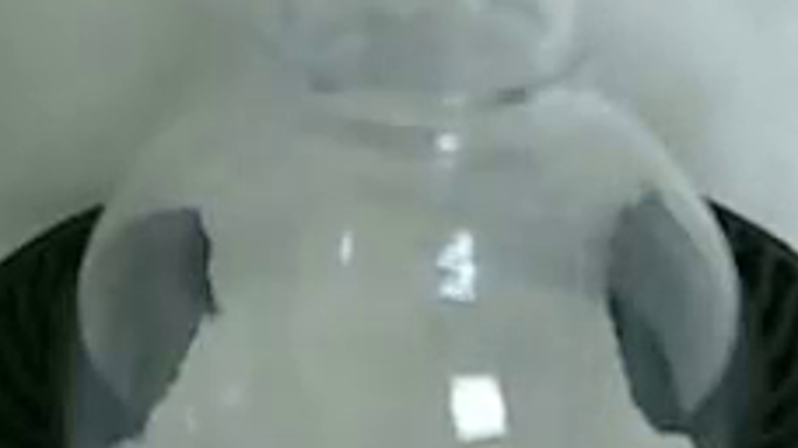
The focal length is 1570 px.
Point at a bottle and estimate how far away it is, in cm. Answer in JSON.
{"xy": [407, 299], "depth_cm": 12.3}
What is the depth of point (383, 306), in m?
0.124
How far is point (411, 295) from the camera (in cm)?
12.3
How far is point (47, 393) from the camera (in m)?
0.110
